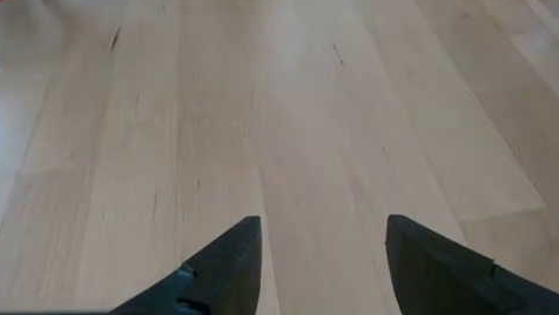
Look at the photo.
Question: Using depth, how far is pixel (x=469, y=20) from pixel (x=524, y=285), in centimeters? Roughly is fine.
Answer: 28 centimeters

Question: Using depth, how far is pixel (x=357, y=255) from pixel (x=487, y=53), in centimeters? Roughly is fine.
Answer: 18 centimeters

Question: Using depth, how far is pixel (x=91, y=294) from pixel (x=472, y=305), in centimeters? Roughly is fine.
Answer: 17 centimeters

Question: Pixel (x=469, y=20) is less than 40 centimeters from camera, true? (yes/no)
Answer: Yes

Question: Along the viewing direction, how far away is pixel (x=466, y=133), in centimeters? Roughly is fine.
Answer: 22 centimeters

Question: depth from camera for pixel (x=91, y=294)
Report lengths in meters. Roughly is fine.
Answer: 0.18 meters

